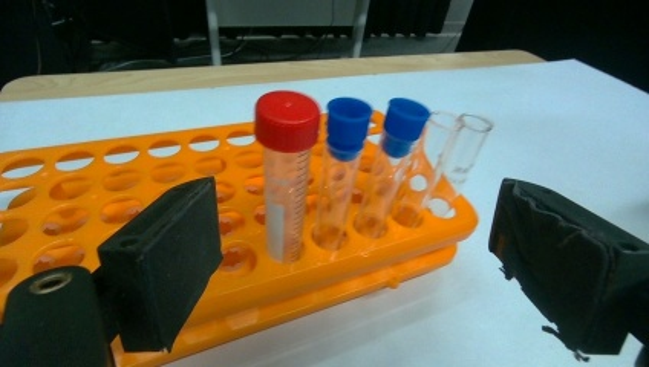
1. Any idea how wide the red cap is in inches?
0.8 inches
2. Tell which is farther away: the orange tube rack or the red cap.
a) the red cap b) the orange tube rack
b) the orange tube rack
